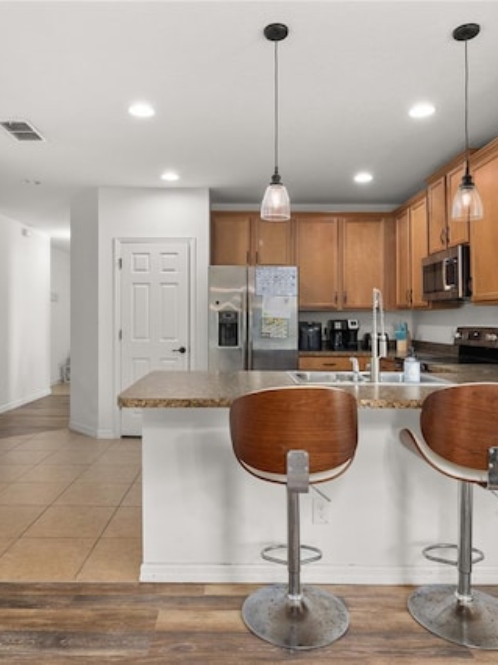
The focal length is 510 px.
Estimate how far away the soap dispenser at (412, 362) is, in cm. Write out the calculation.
Edge pixels: (410, 345), (410, 383)
Real size ≈ 19.7 cm
Apparent size = 383 − 345 = 38 px
Distance = focal length × real size / apparent size = 510 × 19.7 / 38 = 264.4 cm
